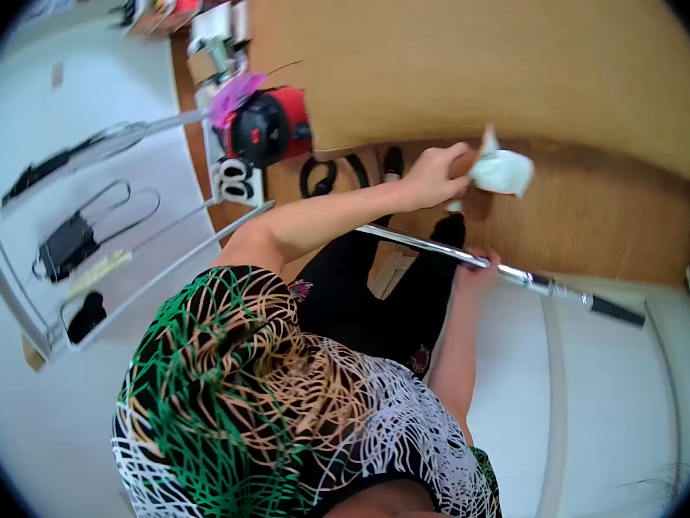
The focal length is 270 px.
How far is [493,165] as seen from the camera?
0.312 metres

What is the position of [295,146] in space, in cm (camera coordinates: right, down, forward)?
(-18.3, -40.9, 89.6)

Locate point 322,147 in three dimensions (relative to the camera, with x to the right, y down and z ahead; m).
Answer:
(-0.059, -0.283, 0.633)

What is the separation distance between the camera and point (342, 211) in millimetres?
342

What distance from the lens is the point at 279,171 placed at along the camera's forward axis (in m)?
1.429

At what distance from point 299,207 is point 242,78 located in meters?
0.773

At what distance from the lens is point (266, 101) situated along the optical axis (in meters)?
0.816

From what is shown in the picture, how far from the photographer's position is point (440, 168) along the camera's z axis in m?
0.339

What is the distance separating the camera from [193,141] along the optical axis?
4.578ft

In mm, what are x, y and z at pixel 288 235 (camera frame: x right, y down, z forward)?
(-71, -29, 328)

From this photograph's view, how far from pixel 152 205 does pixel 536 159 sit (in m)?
1.559

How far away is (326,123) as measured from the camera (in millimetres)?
581

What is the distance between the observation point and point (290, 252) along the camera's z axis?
0.350 m

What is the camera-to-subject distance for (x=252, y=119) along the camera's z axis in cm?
76.1

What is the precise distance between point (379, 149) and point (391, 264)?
539 millimetres

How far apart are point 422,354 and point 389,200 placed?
34.0 centimetres

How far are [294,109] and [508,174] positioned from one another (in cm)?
77.0

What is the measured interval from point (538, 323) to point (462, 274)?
56.9 cm
